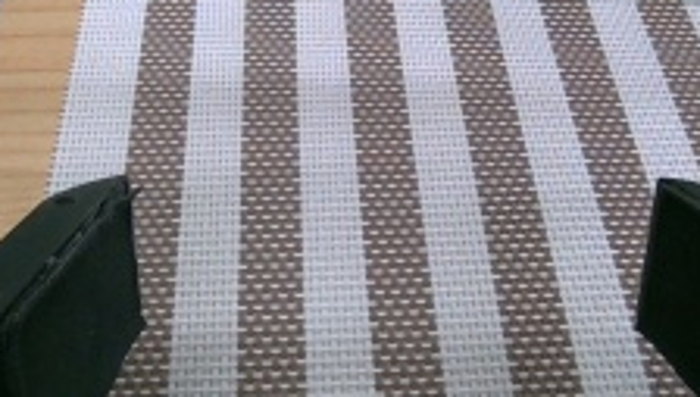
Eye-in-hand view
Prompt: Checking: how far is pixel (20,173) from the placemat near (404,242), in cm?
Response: 7.6

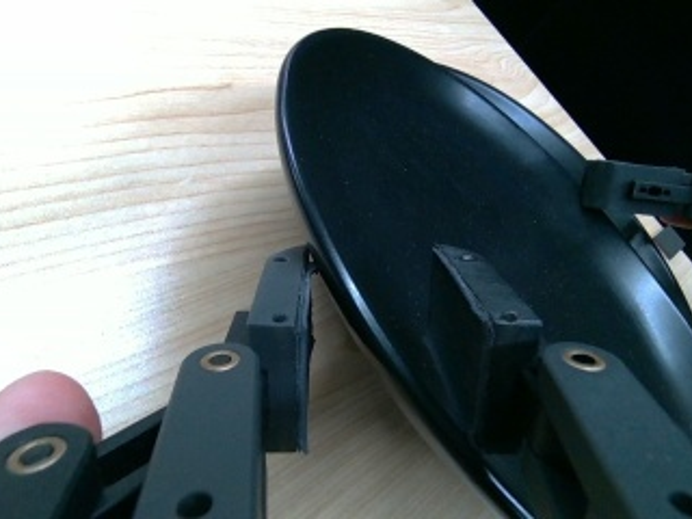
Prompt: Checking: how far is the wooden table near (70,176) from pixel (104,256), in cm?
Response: 3.1

